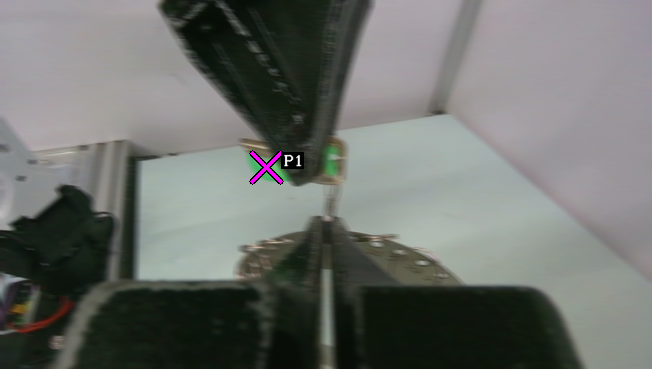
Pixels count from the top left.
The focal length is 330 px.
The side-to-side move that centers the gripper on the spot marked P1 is 0.030 metres to the left.
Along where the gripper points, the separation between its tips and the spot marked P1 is 0.025 metres.
